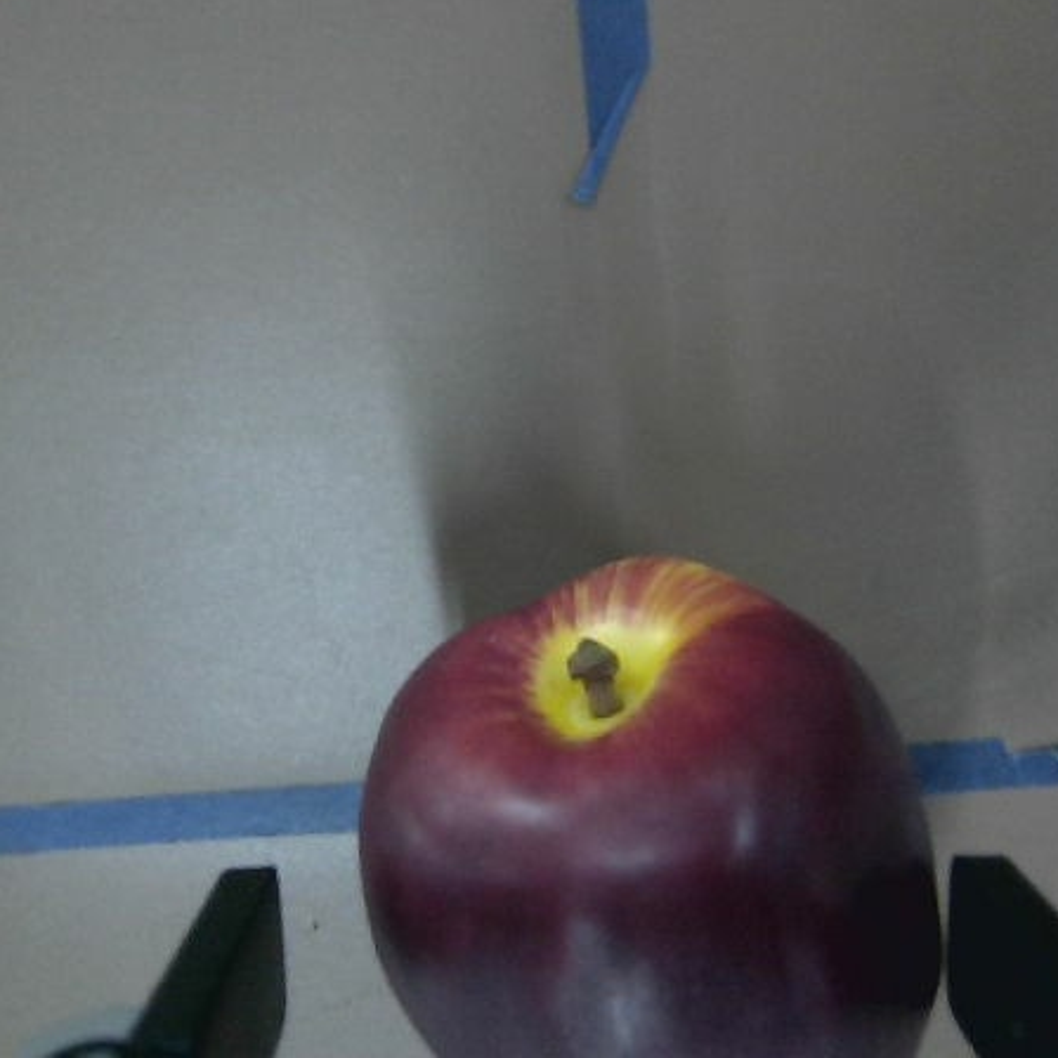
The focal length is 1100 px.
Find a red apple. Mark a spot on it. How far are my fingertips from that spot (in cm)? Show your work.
Where the fingertips would meet: pixel (607, 886), depth ≈ 16.0 cm
Red apple: pixel (645, 844), depth ≈ 12.1 cm
Forward = object depth - fingertip depth = 12.1 - 16.0 = -3.9 cm
Right of the fingertips ≈ 0.1 cm
Down from the fingertips ≈ -1.9 cm
Straight-line distance = √(forward² + right² + down²) = √((-3.9)² + 0.1² + (-1.9)²) = 4.3 cm
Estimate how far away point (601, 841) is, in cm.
12.2
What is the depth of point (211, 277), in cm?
17.3
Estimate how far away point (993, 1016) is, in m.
0.132
